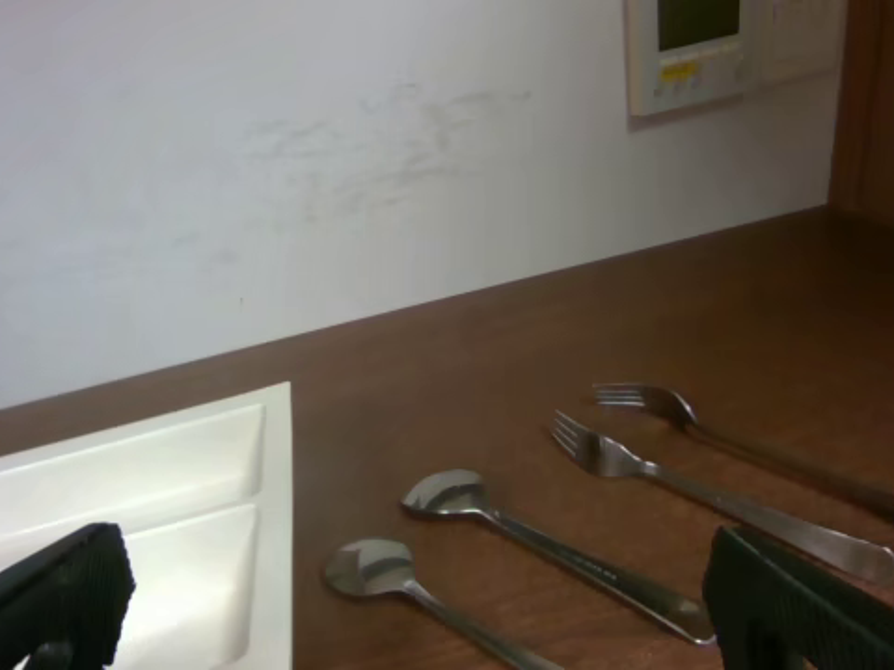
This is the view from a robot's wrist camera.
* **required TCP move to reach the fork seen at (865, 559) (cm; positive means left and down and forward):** [-20.9, 13.8, 13.7]
